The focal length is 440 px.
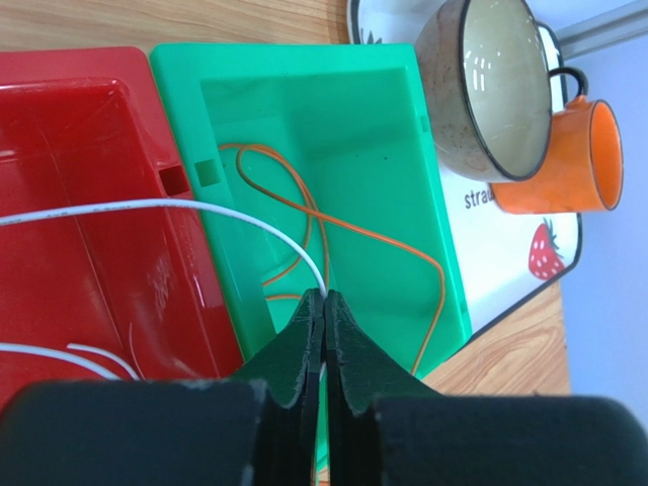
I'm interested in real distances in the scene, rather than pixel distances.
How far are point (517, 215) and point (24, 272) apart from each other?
0.38 metres

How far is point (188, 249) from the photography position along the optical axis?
11.9 cm

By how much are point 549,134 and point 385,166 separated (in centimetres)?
18.0

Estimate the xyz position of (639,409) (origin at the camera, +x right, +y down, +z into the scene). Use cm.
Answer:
(37.6, 19.9, 51.1)

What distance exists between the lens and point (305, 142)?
23.9 centimetres

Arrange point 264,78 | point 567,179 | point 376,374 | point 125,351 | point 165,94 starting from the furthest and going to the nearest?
point 567,179
point 125,351
point 264,78
point 165,94
point 376,374

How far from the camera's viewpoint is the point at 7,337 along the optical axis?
0.15 meters

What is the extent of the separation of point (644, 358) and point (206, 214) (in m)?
0.57

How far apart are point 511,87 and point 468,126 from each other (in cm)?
10.1

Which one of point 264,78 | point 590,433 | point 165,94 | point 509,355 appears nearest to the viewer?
point 590,433

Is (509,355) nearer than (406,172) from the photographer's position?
No

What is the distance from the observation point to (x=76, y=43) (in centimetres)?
17.2

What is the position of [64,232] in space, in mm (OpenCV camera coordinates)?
(-98, -4, 165)

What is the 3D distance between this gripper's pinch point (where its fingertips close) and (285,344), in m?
0.05

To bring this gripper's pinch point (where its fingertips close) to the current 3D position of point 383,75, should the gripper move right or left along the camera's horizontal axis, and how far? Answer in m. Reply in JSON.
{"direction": "right", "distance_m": 0.025}

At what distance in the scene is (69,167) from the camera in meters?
0.16

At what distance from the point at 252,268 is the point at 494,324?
0.934 feet

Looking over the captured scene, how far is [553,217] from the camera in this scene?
485mm

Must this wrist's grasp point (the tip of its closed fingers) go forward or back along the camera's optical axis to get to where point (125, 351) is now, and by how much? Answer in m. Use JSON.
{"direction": "forward", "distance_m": 0.027}

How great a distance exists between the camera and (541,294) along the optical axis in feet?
1.53

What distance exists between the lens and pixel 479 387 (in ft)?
1.21

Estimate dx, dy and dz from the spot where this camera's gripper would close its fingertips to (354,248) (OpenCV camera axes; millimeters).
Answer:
(17, -17, 93)

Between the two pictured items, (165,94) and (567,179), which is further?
(567,179)

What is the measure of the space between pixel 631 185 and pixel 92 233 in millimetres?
545

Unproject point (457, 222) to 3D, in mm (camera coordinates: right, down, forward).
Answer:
(106, -17, 349)

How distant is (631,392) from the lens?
51.4 centimetres

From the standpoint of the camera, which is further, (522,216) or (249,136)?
(522,216)
